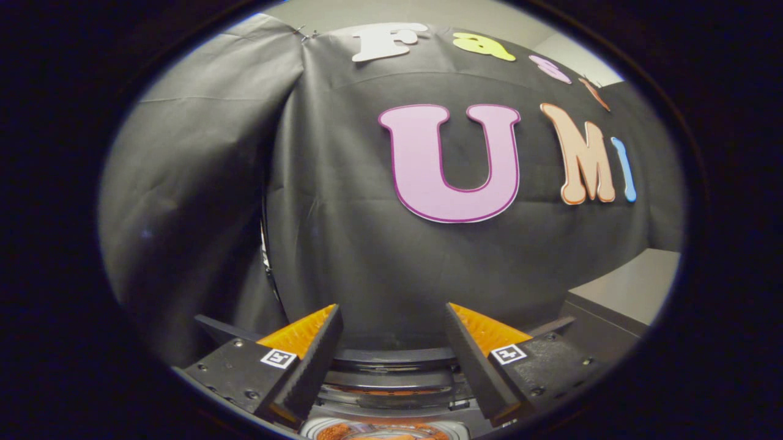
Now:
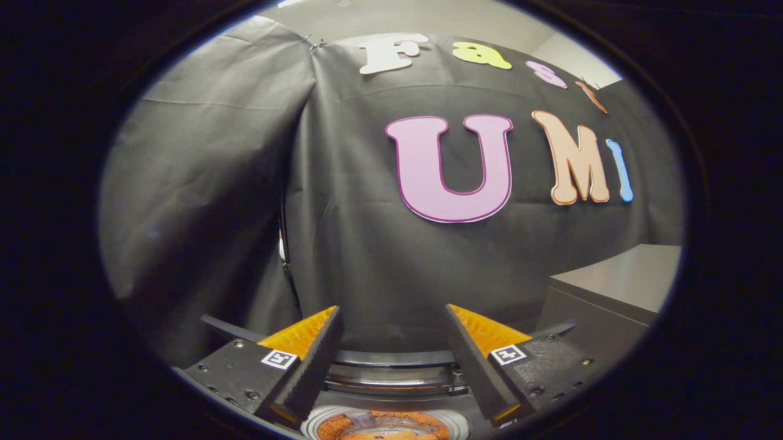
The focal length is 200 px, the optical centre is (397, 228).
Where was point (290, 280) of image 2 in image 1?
[273, 287]
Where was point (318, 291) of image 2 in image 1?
[304, 298]
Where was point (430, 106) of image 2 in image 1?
[430, 94]
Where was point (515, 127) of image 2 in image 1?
[522, 119]
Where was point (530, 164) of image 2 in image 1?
[538, 160]
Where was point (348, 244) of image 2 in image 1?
[337, 246]
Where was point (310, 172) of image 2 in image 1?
[294, 166]
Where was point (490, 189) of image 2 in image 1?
[496, 185]
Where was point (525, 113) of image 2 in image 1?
[532, 106]
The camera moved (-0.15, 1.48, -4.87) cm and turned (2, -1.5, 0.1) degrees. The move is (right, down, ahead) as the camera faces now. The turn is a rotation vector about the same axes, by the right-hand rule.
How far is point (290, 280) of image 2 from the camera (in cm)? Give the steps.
Match in image 1: (273, 287)
Lens distortion: too large to triangulate
Depth by eye ~ 37.6 cm
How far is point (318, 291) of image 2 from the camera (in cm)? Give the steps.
Match in image 1: (304, 298)
Lens distortion: too large to triangulate
Depth by eye ~ 38.8 cm
